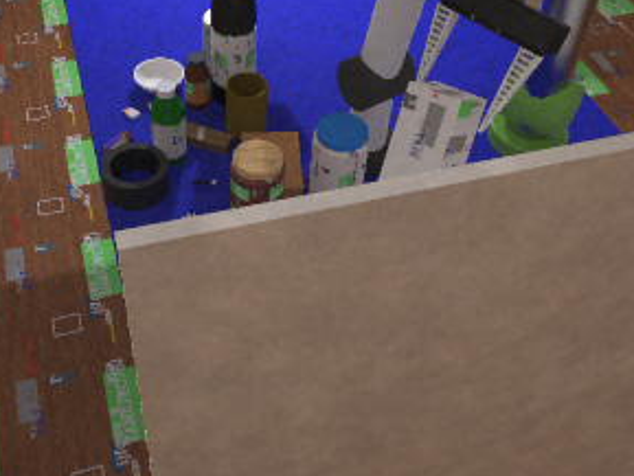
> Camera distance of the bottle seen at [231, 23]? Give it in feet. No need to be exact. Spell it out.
four feet
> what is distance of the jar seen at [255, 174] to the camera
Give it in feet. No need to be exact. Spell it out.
four feet
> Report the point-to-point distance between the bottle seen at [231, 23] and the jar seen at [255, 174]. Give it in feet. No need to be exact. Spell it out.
one foot
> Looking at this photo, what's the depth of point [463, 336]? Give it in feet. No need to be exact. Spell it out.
three feet
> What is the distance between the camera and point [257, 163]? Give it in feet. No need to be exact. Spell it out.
four feet
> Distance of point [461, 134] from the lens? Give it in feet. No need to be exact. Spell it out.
three feet
